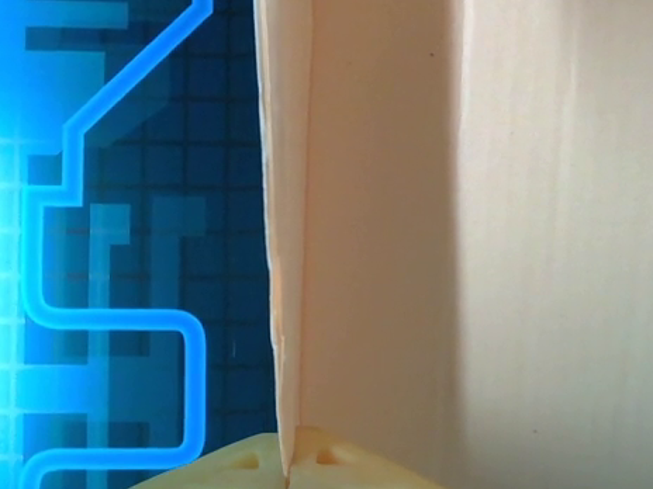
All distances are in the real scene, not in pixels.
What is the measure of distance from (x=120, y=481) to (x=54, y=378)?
0.102 meters

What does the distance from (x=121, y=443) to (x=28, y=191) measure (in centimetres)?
22.4

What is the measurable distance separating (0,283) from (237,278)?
0.197m

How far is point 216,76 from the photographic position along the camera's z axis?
463 millimetres

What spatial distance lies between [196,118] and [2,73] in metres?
0.167

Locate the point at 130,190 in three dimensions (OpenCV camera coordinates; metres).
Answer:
(-0.165, -0.045, 0.449)

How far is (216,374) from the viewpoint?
449 millimetres

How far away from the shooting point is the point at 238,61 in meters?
0.465

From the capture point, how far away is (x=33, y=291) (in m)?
0.435

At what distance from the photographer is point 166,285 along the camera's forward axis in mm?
449

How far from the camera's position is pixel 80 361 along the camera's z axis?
0.437 metres

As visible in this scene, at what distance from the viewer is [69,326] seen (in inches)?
17.21

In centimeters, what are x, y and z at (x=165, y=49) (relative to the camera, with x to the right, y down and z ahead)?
(-13.7, -16.5, 45.9)

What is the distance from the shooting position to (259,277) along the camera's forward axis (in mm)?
458

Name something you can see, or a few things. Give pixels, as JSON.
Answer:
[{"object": "box", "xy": [368, 205]}]
